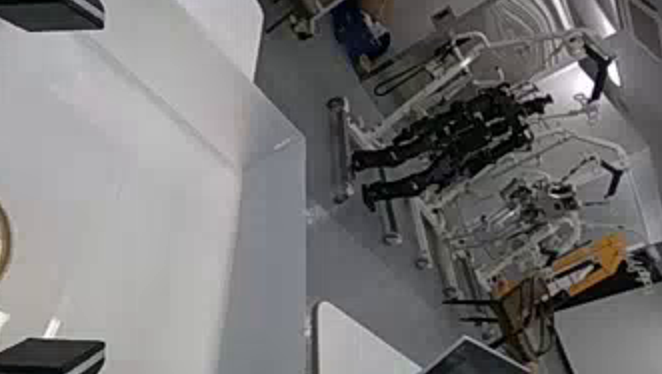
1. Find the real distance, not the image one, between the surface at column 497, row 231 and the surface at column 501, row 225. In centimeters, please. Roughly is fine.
~8 centimeters
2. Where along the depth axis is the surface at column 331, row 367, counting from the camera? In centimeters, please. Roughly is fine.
~70 centimeters
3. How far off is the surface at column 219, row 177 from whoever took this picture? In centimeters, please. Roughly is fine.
~45 centimeters
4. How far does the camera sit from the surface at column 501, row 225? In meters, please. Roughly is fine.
~4.18 meters
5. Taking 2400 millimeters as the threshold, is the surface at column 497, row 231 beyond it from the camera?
Yes
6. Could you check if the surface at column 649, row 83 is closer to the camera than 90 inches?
No
